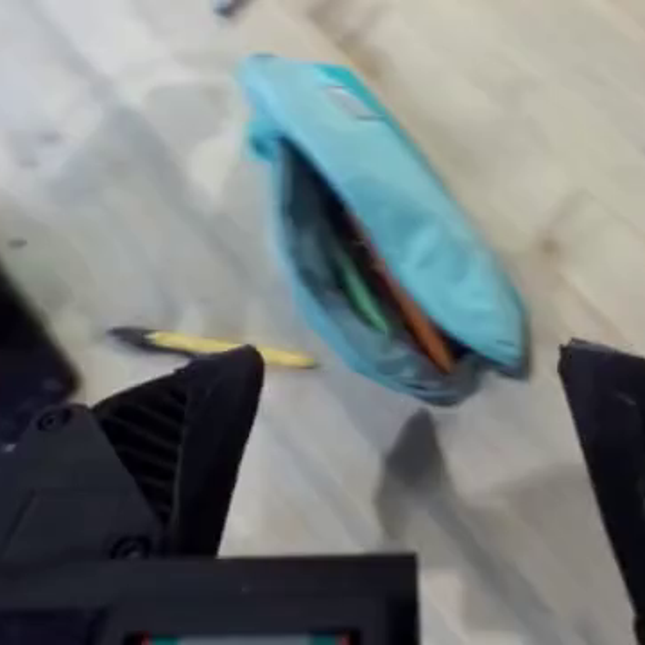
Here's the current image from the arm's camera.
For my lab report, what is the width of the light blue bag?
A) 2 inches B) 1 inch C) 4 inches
C)
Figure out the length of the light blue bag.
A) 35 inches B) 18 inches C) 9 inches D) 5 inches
C)
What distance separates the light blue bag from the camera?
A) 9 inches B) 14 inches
B)
